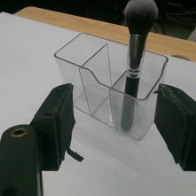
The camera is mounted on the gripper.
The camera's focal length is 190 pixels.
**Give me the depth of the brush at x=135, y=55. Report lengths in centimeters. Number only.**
21

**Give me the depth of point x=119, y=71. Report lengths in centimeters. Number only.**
28

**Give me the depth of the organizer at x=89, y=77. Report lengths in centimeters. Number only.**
22

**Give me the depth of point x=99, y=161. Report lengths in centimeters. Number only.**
25

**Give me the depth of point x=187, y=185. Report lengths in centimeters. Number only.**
22

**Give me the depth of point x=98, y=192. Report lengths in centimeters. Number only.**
23

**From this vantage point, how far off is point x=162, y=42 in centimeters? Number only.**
44

